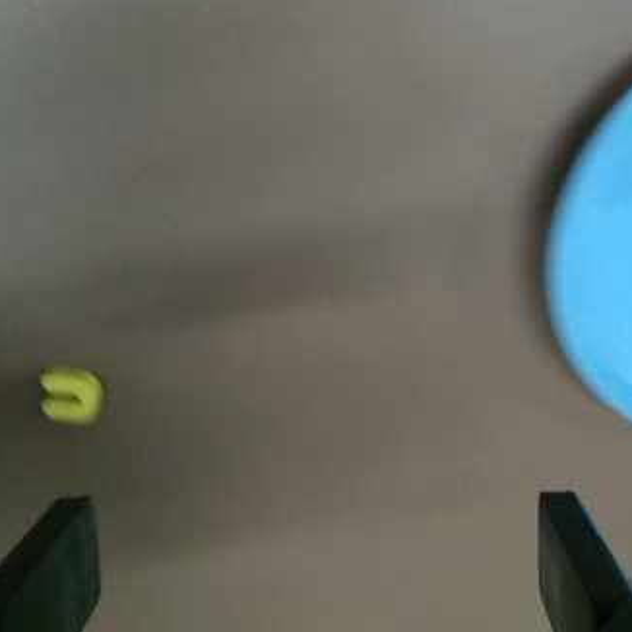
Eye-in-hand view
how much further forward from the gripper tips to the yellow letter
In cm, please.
18.7 centimeters
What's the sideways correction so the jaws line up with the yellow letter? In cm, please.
12.8 centimeters left
